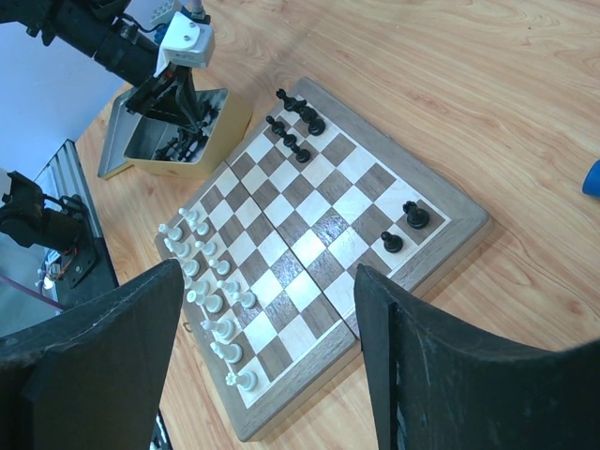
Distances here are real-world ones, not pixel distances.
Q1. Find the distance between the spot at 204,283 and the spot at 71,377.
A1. Approximately 376 mm.

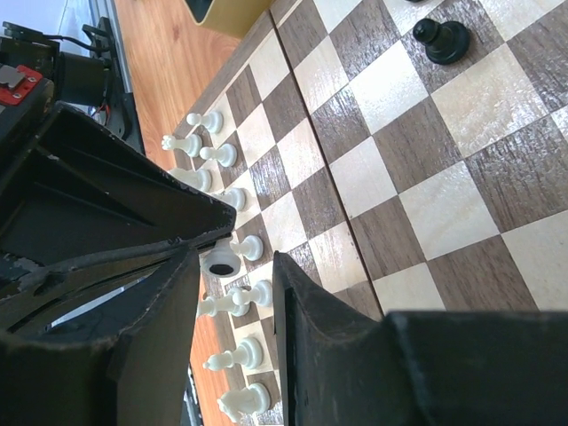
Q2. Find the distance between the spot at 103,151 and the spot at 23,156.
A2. Approximately 33 mm.

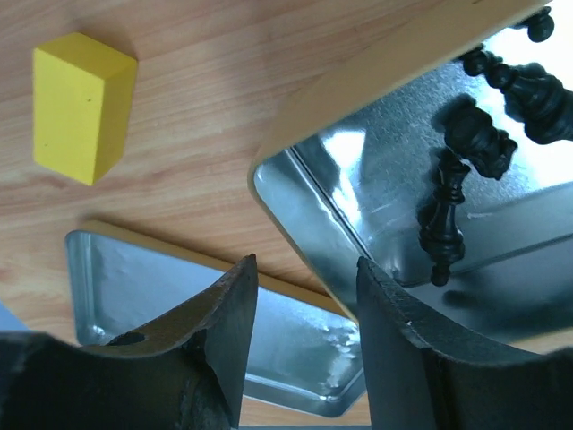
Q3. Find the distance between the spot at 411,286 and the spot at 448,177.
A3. Approximately 71 mm.

